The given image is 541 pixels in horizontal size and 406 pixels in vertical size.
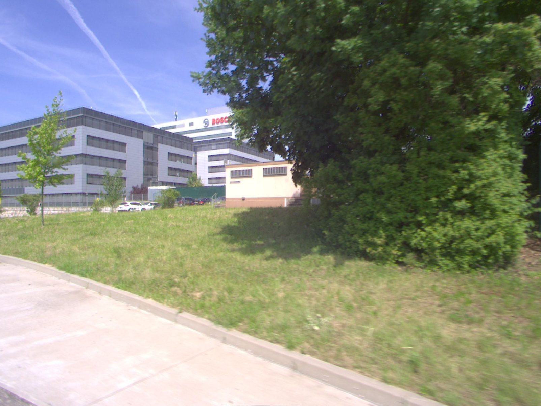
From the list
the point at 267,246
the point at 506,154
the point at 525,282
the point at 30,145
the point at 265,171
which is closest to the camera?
the point at 525,282

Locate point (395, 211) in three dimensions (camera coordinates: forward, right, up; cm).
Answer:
(646, 240, -15)

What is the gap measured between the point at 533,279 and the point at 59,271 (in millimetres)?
9343

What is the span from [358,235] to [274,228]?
5468 mm

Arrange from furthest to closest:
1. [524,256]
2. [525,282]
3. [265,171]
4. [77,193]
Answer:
[77,193] > [265,171] > [524,256] > [525,282]

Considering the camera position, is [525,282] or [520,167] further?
[520,167]

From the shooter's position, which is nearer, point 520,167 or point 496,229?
point 496,229

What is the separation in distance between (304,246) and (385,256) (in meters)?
2.51

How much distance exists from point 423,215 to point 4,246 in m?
13.1

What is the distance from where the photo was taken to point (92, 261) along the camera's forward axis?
7.42 metres

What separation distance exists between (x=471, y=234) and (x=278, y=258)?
361cm

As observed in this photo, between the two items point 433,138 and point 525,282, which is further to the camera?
point 433,138

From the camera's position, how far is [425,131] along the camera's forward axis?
649cm

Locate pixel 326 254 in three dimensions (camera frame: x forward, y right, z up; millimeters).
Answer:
(7493, 1263, -1117)

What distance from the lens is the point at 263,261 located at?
687cm

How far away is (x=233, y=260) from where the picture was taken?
283 inches

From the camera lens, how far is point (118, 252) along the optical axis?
816 centimetres

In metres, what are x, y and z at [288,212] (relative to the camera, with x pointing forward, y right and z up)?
(16.98, 0.92, -0.49)

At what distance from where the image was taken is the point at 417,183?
20.7ft

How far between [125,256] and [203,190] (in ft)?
165

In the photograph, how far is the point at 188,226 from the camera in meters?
12.8

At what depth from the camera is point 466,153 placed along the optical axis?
6155 mm

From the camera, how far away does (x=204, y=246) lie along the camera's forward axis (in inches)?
340
